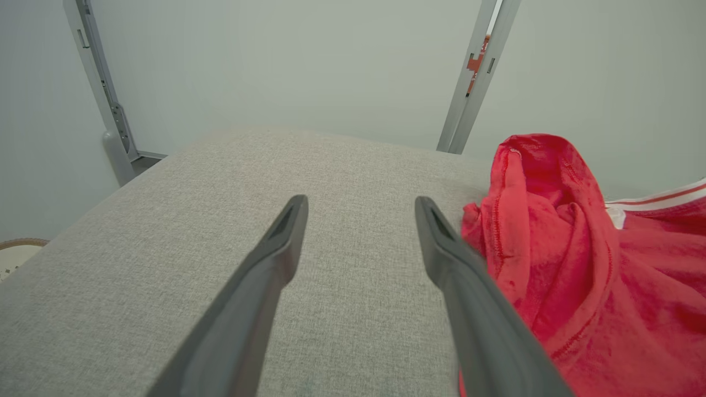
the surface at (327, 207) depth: 11.2 in
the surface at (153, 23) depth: 26.1 in
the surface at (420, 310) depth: 8.0 in
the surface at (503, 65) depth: 25.0 in
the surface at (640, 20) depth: 21.5 in
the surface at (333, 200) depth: 11.6 in
